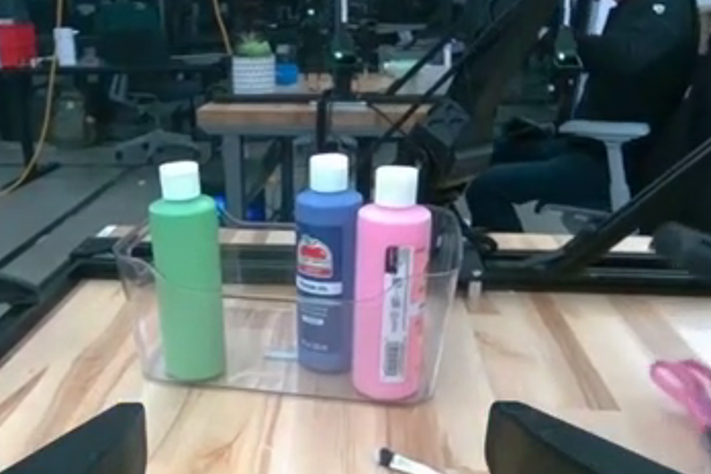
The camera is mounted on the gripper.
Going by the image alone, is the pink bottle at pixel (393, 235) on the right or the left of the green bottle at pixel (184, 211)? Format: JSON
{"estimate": "right"}
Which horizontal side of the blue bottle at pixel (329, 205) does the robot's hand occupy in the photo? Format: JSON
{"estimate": "left"}
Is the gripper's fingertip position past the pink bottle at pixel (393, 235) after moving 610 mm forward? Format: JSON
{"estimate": true}
